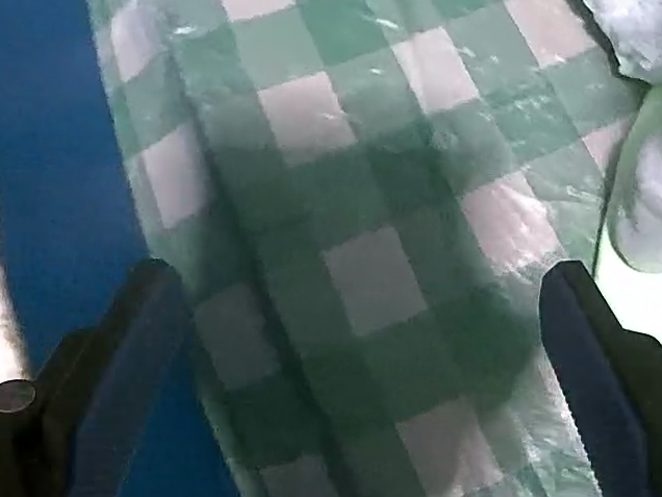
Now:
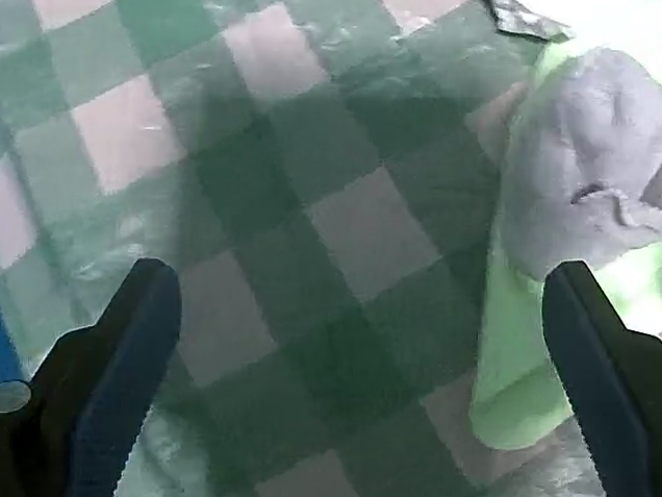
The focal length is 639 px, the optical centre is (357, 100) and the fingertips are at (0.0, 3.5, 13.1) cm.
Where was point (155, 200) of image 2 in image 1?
[329, 177]
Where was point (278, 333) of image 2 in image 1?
[428, 296]
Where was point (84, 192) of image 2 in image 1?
[266, 164]
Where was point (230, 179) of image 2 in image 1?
[395, 167]
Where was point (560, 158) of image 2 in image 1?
out of view
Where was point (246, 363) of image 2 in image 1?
[399, 318]
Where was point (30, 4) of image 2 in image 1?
out of view
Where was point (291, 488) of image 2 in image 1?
[426, 428]
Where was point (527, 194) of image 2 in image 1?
[637, 197]
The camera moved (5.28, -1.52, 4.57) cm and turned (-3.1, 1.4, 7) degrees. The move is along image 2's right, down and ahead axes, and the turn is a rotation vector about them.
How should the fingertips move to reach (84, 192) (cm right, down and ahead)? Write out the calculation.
Match in image 1: (266, 164)
Lens distortion: too large to triangulate
Depth ~ 20.1 cm
Right of the camera ~ -9.2 cm
Down from the camera ~ 3.1 cm
Offset = (right, down, depth) - fingertips = (-9.2, 3.1, 20.1) - (0.0, 3.5, 13.1) = (-9.2, -0.4, 7.0) cm
Between the fingers? no
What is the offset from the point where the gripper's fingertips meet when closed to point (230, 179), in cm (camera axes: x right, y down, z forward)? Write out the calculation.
Match in image 1: (395, 167)
Lens distortion: small
Without the rotation = (395, 167) rotated by (3.1, -1.4, -7) degrees = (385, 128)
Parallax in x = 385 - 230 = 155 px
Pixels from centre = 385 - 357 = 28 px
Depth = (focal length * move right - pixels from centre * move ahead) / parallax = (639 * 5.28 - 28 * 4.57) / 155 = (3373.92 - 127.96) / 155 = 3245.96 / 155 = 20.9 cm
Right of the camera = (x - centre x) * depth / focal length = (230 - 357) * 20.9 / 639 = -4.2 cm
Down from the camera = (y - centre y) * depth / focal length = (179 - 100) * 20.9 / 639 = 2.6 cm
Offset = (right, down, depth) - fingertips = (-4.2, 2.6, 20.9) - (0.0, 3.5, 13.1) = (-4.2, -0.9, 7.8) cm
Between the fingers? no
